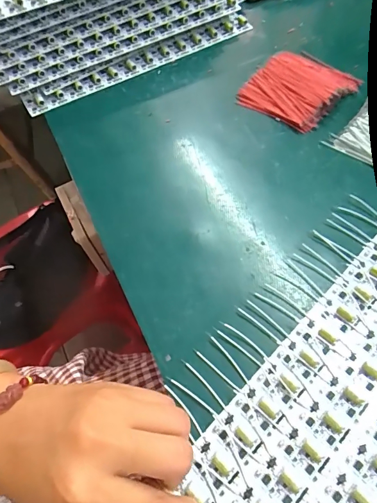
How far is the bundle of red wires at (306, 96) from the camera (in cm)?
39.9
